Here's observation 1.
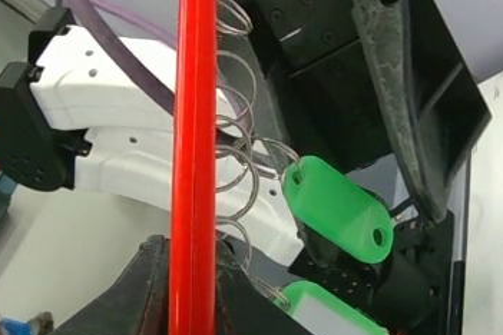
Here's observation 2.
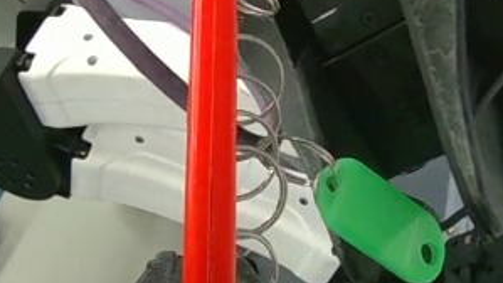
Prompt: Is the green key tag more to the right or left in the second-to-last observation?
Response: right

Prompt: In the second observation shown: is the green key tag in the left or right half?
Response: right

